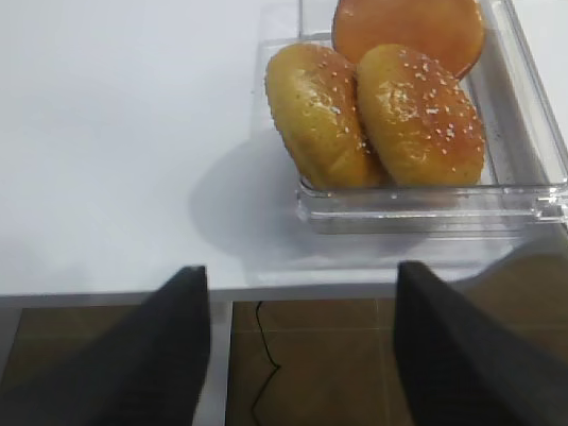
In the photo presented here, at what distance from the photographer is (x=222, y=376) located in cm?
105.4

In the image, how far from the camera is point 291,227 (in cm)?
29.9

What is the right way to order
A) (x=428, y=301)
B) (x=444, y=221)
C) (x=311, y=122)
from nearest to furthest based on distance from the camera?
(x=428, y=301) → (x=311, y=122) → (x=444, y=221)

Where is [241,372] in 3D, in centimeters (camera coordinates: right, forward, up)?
(-8.6, 107.5, -32.5)

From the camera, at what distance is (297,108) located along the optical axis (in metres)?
0.235

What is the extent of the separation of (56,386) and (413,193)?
0.658 feet

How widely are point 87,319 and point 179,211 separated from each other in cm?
94.3

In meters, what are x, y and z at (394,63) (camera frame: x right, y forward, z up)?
(0.053, 0.247, 0.072)

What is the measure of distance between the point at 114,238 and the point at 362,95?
16.4 centimetres

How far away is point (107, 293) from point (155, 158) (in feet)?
0.307

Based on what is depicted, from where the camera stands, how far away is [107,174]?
33.1 centimetres

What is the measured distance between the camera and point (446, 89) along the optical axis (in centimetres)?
25.9

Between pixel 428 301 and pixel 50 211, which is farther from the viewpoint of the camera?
pixel 50 211

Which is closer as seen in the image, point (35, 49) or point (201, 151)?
point (201, 151)

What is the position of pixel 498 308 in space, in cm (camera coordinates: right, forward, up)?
(46.2, 112.3, -20.6)

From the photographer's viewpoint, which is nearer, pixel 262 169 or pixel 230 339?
pixel 262 169

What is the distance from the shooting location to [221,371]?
3.479ft

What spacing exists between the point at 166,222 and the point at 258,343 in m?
0.842

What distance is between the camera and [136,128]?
0.352m

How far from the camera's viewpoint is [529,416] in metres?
0.060

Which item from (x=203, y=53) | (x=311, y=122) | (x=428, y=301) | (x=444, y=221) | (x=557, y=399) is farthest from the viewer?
(x=203, y=53)

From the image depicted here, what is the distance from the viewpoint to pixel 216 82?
0.371 m

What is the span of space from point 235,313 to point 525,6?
88.0 centimetres
